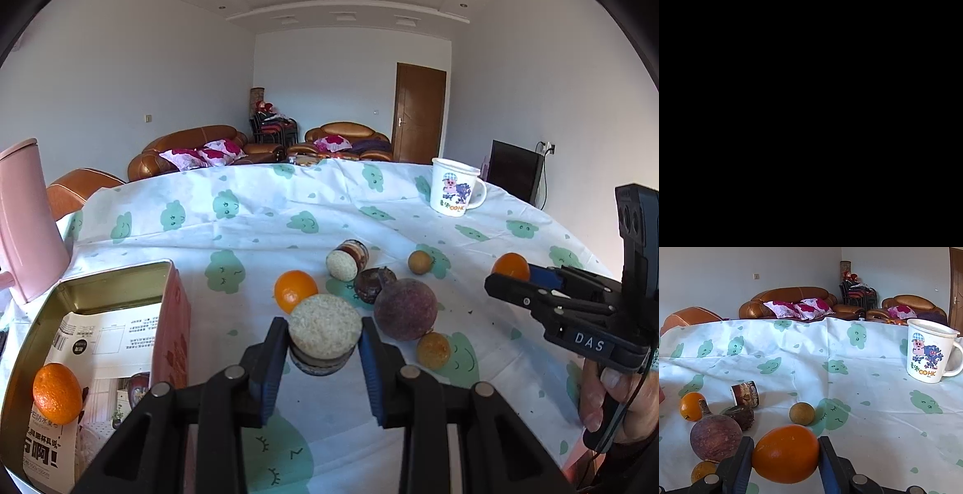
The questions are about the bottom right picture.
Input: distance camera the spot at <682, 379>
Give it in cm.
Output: Roughly 31.8 cm from the viewpoint.
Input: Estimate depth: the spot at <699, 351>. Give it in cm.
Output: The camera is 45.0 cm from the spot at <699, 351>.
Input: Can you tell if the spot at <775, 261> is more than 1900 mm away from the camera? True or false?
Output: true
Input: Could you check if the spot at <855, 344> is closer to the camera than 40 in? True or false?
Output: true
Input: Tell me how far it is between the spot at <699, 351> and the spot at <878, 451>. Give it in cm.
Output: Estimated: 46.8 cm.
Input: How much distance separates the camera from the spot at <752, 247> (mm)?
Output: 2547 mm.
